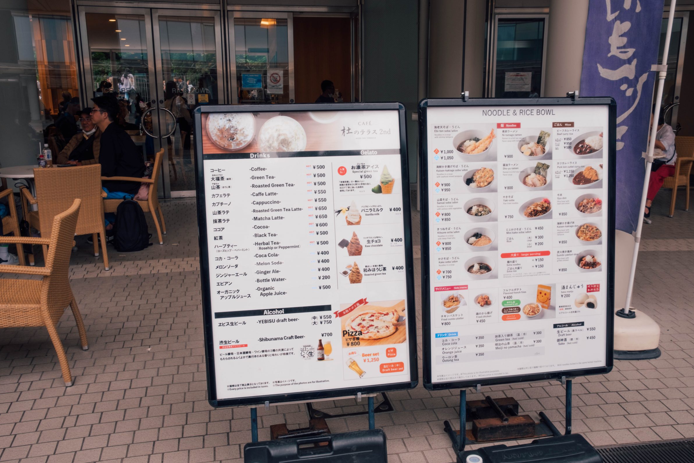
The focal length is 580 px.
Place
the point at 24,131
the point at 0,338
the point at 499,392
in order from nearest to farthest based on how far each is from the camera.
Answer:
the point at 499,392 < the point at 0,338 < the point at 24,131

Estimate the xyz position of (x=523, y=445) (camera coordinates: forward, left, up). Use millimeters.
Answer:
(2570, -781, -945)

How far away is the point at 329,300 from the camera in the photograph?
97.1 inches

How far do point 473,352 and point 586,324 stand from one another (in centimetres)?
55

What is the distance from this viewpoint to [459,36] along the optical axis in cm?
736

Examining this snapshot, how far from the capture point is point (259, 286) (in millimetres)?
2421

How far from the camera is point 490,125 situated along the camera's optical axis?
8.24 feet

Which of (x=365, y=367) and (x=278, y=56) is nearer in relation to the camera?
(x=365, y=367)

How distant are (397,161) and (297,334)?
85 centimetres

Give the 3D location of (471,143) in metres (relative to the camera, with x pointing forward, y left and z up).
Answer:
(2.51, -0.54, 0.38)

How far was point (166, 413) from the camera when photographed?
3076 millimetres

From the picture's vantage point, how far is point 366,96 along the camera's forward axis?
32.4ft

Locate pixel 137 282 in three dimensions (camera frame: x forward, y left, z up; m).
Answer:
(5.25, 1.87, -0.46)

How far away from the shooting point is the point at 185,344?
3.95 meters

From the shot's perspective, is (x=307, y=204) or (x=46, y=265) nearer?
(x=307, y=204)

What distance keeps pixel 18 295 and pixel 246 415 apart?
1.61 m

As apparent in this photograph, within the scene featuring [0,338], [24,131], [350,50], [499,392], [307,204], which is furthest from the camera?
[350,50]

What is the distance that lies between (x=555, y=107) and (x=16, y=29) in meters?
7.85

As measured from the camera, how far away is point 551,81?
13.0 feet

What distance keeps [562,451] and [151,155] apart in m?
7.91

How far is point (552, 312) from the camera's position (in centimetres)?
264

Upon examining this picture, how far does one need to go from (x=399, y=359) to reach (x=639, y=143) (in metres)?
2.11

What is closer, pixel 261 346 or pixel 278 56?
pixel 261 346
